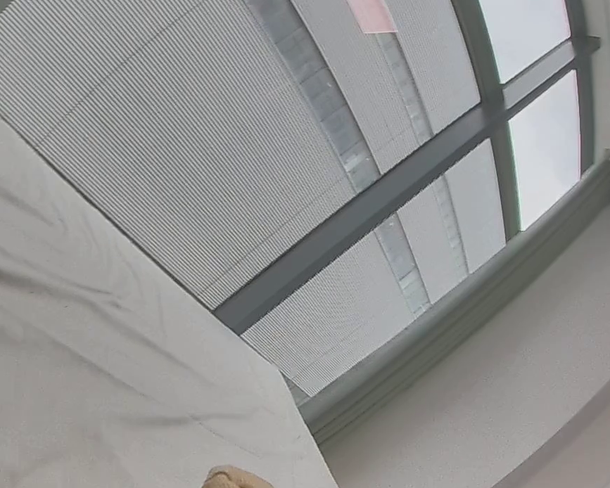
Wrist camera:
depth of the surface at (x=487, y=292) relative to the surface at (x=96, y=95), how much more
A) 0.98 m
B) 0.58 m
-> A)
I want the depth gap: how far behind the surface at (x=74, y=76) is the surface at (x=444, y=219)?
A) 0.18 m
B) 0.83 m
C) 0.39 m
-> B)
Guess how far the surface at (x=411, y=215) is from the lens.
A) 0.98 m
B) 1.65 m
C) 0.59 m
-> B)
Which has more distance from the camera: the surface at (x=168, y=264) or the surface at (x=354, y=378)?
A) the surface at (x=168, y=264)
B) the surface at (x=354, y=378)
-> B)
